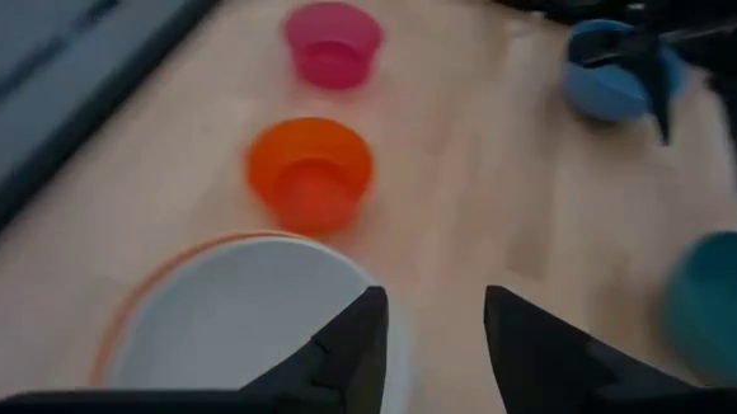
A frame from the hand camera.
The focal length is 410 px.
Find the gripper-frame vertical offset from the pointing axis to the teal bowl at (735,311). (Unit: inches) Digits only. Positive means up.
-6.2
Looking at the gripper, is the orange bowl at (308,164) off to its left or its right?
left
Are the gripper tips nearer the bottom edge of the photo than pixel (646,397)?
no
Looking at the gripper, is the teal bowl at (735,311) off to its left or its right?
right
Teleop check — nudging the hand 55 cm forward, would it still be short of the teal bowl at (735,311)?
no
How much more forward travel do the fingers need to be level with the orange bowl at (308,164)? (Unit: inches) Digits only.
13.0
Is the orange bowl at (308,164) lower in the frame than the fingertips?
no
